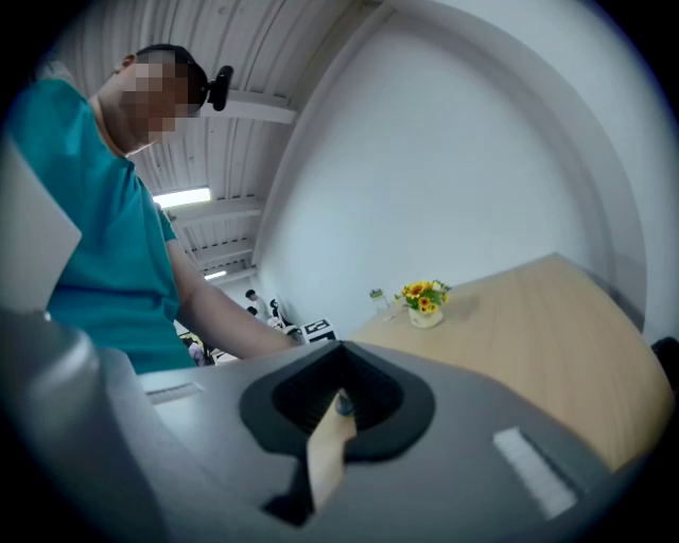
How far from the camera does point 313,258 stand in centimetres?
181.5

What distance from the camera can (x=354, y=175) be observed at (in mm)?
1080

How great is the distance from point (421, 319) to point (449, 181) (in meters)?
0.675

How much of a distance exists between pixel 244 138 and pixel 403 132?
1.796 metres

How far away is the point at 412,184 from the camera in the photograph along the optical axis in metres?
0.801

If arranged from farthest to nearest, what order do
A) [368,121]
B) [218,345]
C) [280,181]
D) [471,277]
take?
1. [280,181]
2. [368,121]
3. [471,277]
4. [218,345]

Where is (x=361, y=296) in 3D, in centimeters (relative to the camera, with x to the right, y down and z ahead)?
(18.7, 26.3, 140.1)

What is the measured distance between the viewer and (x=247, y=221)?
10.286 feet

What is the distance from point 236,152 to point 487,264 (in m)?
2.615

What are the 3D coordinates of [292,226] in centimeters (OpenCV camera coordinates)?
(-62.6, -52.9, 200.9)

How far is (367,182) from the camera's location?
40.21 inches

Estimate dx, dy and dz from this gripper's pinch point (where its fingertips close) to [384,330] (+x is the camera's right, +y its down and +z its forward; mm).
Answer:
(207, 234, 574)

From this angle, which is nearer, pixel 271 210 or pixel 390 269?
pixel 390 269

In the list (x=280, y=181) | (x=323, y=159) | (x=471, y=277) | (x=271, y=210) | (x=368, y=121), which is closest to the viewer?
(x=471, y=277)

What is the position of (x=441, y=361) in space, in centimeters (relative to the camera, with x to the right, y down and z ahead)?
(24.8, 23.0, 31.9)

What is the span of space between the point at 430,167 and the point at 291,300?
273.7 centimetres

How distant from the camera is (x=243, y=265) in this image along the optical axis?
176.83 inches

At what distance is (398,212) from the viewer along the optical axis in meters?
0.923

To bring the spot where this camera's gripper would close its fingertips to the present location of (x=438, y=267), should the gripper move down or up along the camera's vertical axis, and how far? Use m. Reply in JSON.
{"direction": "up", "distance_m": 0.048}

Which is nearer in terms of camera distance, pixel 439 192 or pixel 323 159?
pixel 439 192

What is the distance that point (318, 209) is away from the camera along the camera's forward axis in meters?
1.508

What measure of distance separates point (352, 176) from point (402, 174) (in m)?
0.410

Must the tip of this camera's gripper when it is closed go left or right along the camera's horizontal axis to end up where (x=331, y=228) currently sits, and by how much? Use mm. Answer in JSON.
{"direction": "left", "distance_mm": 73}

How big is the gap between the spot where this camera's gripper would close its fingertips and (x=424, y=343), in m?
0.460

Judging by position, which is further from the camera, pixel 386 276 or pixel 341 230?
pixel 341 230

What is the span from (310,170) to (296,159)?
32.1cm

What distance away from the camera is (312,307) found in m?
2.193
